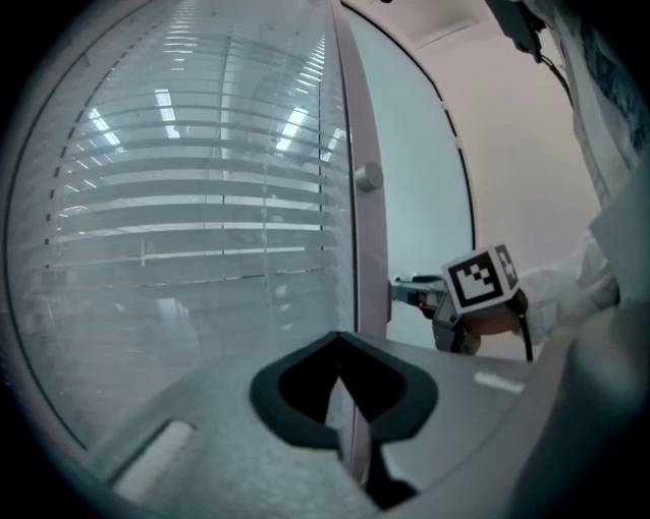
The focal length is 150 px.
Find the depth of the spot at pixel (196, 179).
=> 88 millimetres
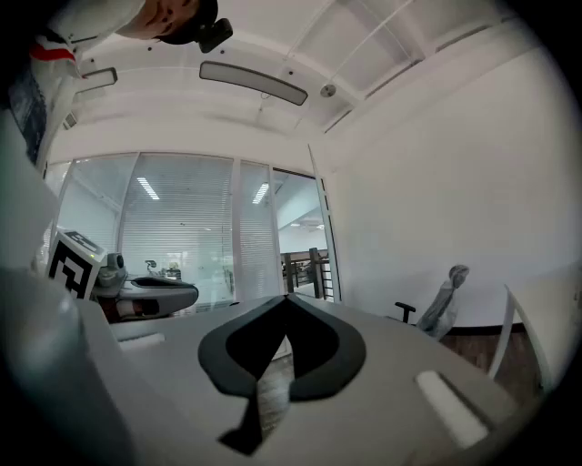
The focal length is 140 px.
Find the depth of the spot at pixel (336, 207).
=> 2023 millimetres
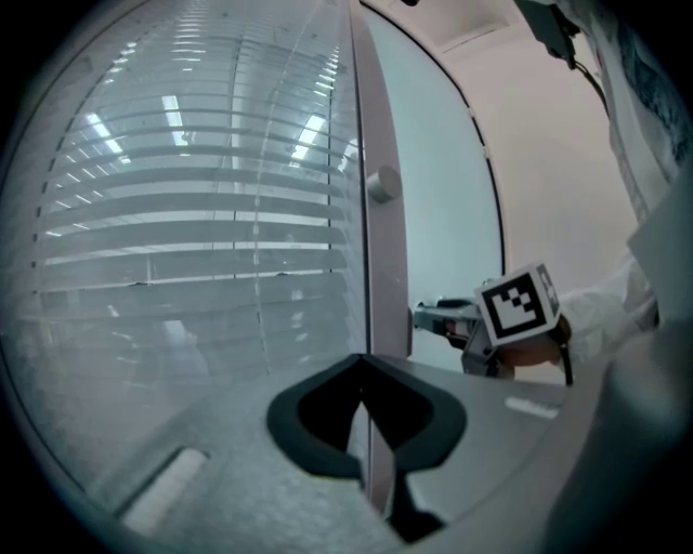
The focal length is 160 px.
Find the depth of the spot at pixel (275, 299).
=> 106 millimetres
